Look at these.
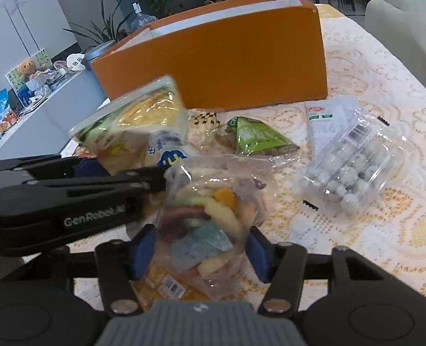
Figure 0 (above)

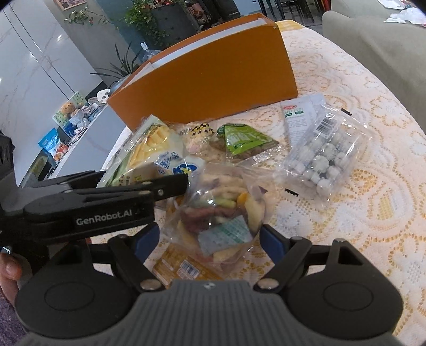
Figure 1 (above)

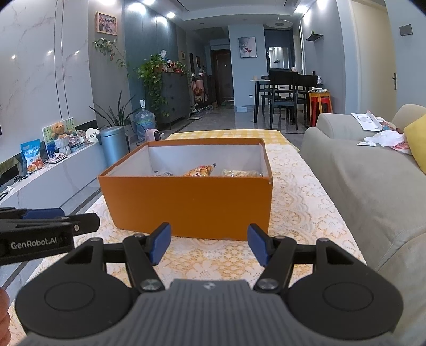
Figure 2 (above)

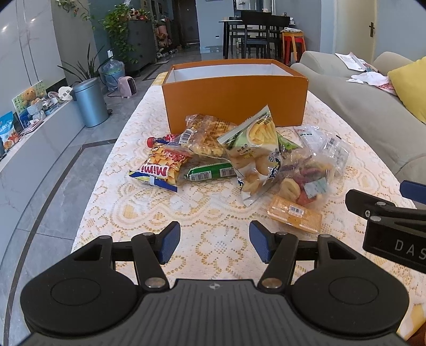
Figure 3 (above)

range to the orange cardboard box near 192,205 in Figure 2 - 0.299 meters
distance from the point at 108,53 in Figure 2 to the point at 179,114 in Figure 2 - 1.879 meters
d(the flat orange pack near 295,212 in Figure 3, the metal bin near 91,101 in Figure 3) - 1.706 meters
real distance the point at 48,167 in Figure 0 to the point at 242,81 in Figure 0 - 0.232 meters
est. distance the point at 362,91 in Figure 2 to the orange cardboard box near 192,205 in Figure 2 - 2.753 meters
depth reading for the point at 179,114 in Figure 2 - 3.523 meters
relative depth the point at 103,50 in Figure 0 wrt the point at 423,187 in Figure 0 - 1.271 meters
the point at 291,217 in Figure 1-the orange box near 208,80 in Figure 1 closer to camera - the point at 291,217 in Figure 1
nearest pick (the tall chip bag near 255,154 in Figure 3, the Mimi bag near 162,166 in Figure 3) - the tall chip bag
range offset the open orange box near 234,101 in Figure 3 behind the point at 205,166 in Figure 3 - 0.065 meters
